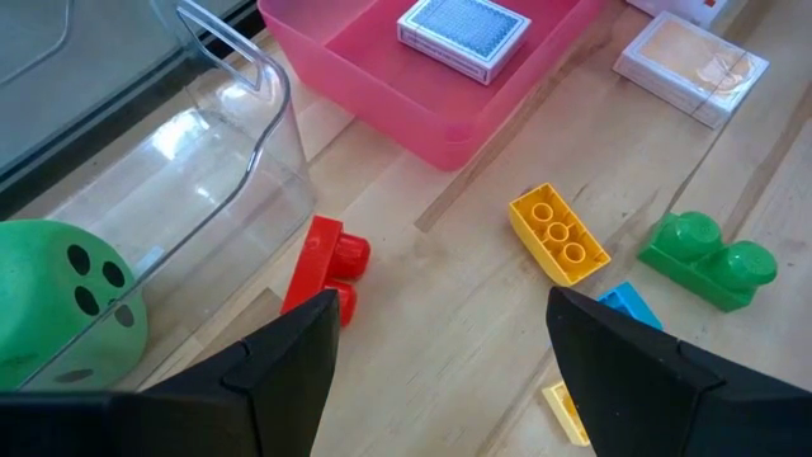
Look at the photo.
1. In this image, would the yellow brick near column 558, row 234 be right or left of the green brick near column 707, row 258?
1. left
2. right
1
2. As the picture shows it, must the red double brick near column 322, row 264 be moved right or left so that it lines up with the unmoving gripper?
1. left
2. right
2
